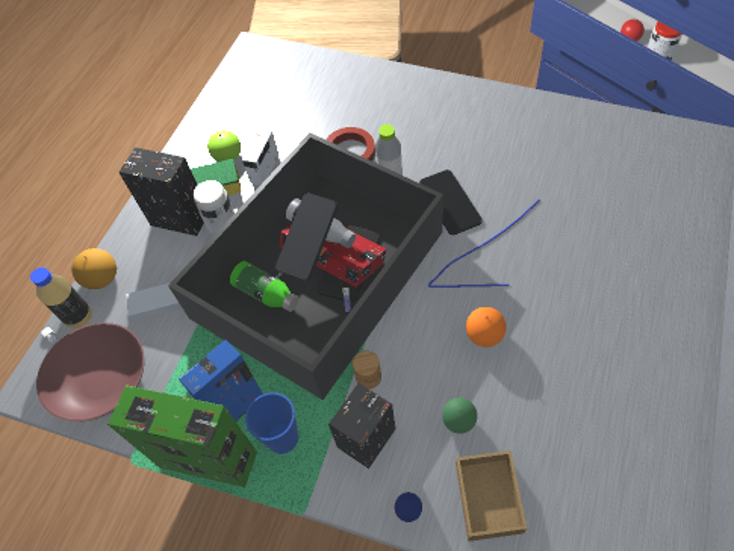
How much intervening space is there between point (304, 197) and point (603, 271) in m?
0.567

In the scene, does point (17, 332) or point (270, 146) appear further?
point (17, 332)

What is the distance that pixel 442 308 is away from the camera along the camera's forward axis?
1.233 meters

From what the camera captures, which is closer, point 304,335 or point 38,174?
point 304,335

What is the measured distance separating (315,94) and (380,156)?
0.331 meters

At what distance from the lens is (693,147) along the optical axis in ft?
4.524

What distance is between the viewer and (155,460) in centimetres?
108.3

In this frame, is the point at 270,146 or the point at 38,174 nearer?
the point at 270,146

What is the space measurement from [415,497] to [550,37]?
1.490 metres

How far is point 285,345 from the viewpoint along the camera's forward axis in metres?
1.216

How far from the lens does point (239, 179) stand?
1.428 metres

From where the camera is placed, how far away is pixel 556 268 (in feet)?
4.120

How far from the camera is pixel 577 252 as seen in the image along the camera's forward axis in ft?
4.169

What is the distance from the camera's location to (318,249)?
47.00 inches

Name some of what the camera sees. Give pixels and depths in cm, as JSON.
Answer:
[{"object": "bowl", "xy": [90, 371], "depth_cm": 122.2}, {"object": "bottle", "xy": [262, 286], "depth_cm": 122.5}, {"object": "phone", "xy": [306, 236], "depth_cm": 120.8}]

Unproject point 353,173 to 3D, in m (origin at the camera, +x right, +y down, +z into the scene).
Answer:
(-0.026, -0.199, 1.323)

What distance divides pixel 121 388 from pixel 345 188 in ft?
1.834

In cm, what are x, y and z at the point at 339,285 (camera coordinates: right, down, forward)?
(-4.9, 1.8, 126.2)
